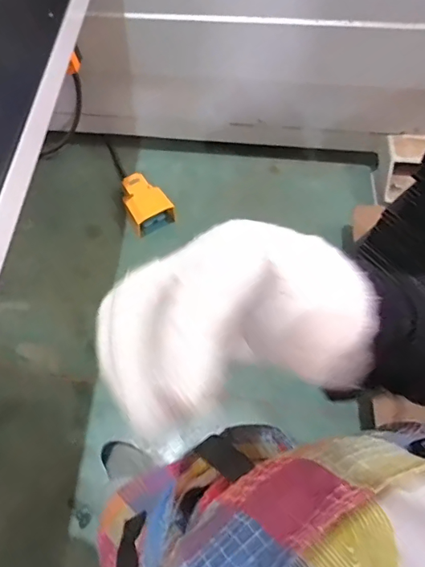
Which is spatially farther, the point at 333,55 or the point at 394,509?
the point at 333,55

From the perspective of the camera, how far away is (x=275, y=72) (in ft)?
4.547

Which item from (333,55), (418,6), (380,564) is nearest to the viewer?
(380,564)

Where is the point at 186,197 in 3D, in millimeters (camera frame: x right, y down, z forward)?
(-99, -330, 1657)

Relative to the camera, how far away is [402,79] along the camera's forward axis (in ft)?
4.558

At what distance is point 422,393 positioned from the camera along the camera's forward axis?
1.212 ft

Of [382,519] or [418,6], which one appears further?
[418,6]

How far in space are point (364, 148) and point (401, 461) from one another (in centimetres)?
157.1

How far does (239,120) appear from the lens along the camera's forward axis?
5.099 feet

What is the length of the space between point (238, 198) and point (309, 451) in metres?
1.393

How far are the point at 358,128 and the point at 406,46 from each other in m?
0.343

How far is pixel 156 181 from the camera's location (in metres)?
1.644

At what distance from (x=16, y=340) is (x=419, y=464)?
1274 millimetres

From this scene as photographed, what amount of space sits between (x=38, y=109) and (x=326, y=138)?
1225mm

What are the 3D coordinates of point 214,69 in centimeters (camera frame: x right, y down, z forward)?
(0.8, -68.4, 136.2)

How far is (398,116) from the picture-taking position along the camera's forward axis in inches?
60.09

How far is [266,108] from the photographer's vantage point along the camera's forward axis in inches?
59.63

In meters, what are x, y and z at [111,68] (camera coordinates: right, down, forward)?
(-0.314, -0.675, 1.302)

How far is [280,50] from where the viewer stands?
1294mm

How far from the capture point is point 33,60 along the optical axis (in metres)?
0.609

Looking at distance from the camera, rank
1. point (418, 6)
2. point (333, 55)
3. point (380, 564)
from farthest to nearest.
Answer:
point (333, 55) → point (418, 6) → point (380, 564)

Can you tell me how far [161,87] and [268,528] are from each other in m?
1.379

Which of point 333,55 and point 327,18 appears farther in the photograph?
point 333,55
